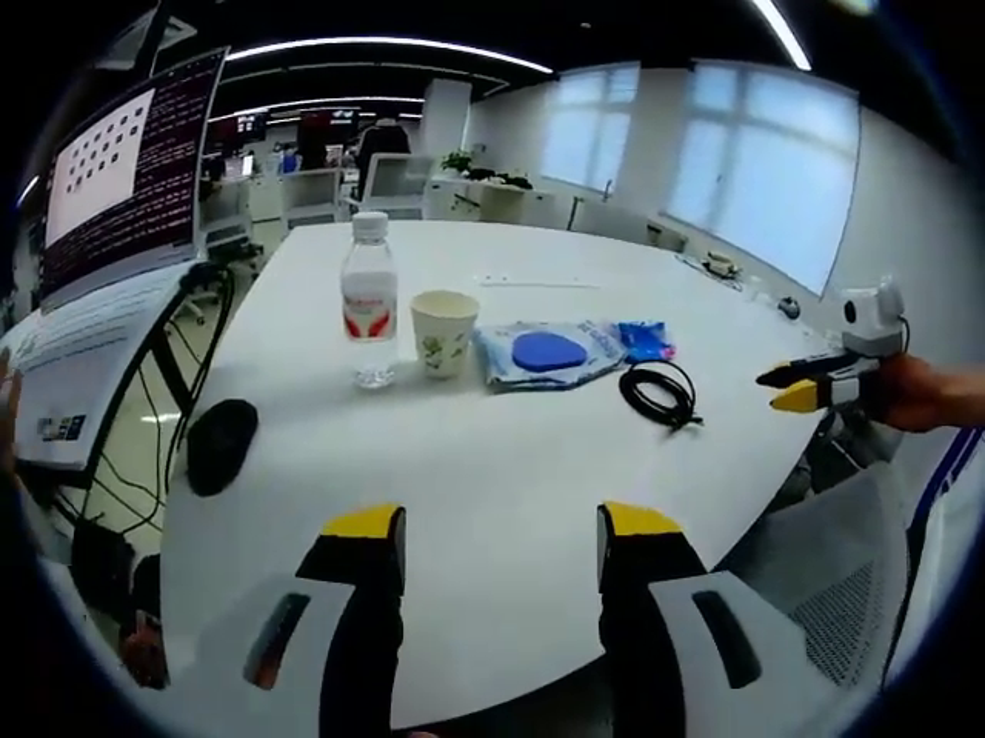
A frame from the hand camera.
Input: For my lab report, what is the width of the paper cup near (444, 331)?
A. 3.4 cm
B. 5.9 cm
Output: B.
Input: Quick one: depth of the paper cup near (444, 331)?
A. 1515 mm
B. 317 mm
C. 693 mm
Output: B.
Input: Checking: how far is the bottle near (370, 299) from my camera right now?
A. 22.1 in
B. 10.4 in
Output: B.
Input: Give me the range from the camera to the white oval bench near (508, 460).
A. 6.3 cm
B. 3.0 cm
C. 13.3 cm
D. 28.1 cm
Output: D.
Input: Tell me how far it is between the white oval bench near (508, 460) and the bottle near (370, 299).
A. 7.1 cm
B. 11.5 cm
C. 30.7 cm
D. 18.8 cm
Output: D.
